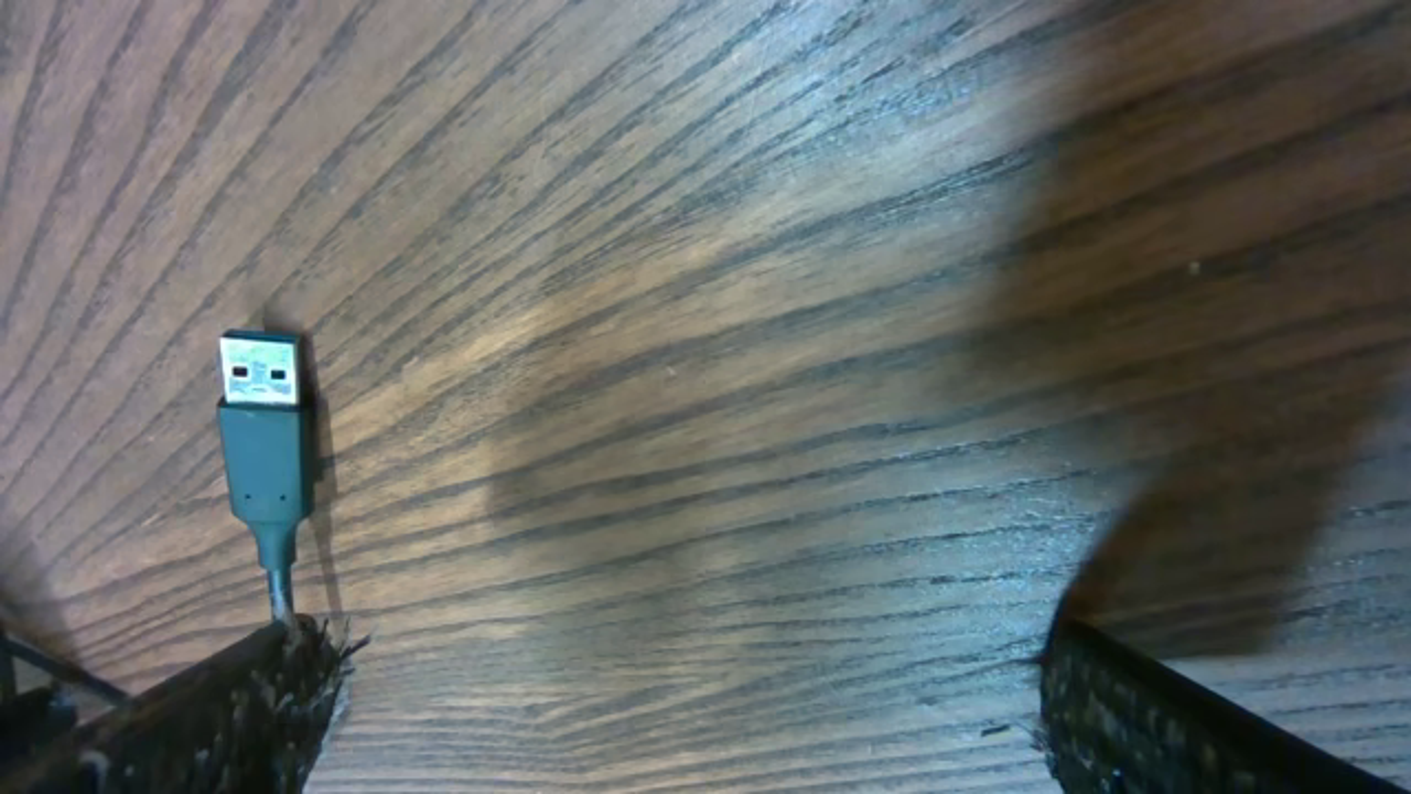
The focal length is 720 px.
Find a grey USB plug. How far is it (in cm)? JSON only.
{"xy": [261, 411], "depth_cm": 13.3}
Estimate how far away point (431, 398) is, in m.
0.125
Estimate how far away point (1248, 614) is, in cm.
8.7
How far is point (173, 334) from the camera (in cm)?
14.6
